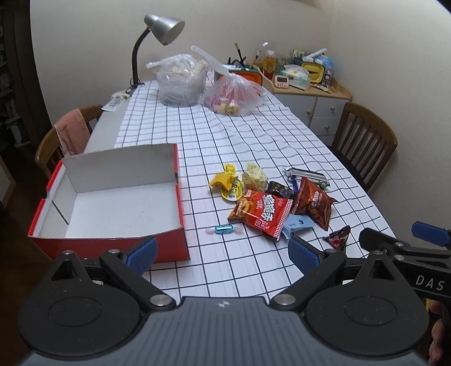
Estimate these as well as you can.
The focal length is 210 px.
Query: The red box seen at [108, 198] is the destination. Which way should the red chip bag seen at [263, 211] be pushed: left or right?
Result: left
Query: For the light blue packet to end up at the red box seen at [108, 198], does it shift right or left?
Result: left
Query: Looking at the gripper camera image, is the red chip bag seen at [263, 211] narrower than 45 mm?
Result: nope
